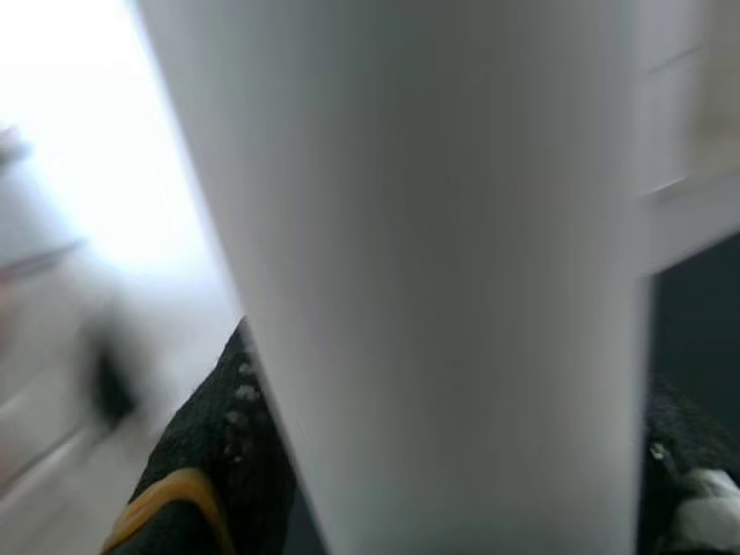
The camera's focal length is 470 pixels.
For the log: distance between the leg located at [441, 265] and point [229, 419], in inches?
~1.4 inches
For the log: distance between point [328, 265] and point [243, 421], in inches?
~1.1 inches
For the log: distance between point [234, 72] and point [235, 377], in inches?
~1.6 inches
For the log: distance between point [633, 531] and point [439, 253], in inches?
~2.0 inches
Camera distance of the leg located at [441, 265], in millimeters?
~45 millimeters
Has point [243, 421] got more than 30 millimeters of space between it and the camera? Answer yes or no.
Yes
